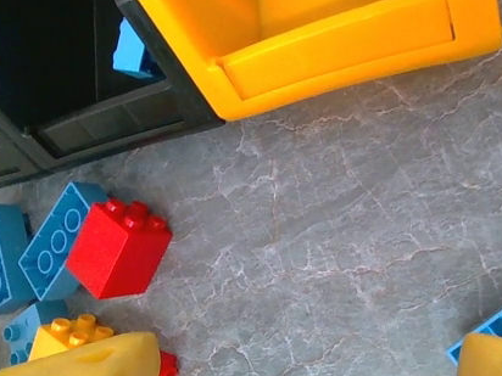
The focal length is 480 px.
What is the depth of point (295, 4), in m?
0.233
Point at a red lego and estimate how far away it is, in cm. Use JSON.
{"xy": [121, 246], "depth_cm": 23.2}
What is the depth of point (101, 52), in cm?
29.6
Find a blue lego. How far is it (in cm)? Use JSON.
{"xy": [42, 262], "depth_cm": 27.4}
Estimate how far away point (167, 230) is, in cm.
25.9
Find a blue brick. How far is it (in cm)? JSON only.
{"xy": [20, 331], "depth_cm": 27.9}
